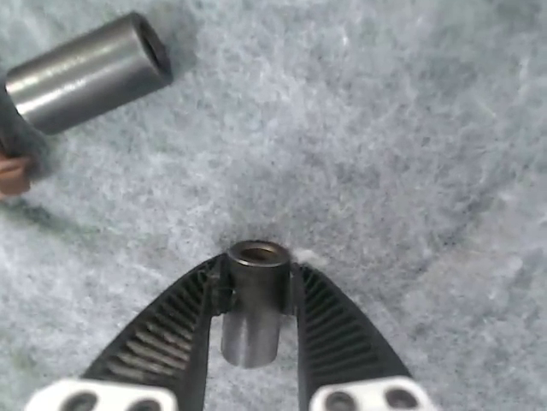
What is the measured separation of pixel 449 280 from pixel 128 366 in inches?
3.89

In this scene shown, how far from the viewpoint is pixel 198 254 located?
0.407ft

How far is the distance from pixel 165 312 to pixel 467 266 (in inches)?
3.70

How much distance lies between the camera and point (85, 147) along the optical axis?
113mm

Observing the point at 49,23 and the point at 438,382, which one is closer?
the point at 49,23

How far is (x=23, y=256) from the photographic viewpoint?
0.123m

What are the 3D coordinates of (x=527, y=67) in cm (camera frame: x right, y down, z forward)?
(6.8, -3.8, 10.7)

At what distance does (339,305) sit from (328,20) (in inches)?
2.97

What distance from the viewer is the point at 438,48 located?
106 millimetres

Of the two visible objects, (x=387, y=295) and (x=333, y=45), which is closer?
(x=333, y=45)

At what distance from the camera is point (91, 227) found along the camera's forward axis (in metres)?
0.121

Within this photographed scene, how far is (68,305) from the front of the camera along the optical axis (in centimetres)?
12.8

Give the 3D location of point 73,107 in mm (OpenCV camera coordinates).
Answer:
(-51, -24, 95)

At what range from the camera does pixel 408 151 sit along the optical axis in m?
0.114

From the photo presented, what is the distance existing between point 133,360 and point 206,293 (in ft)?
0.087

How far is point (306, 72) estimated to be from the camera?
0.353 ft

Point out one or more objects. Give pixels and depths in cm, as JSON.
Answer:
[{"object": "dark sleeve", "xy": [255, 295], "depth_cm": 11.0}]
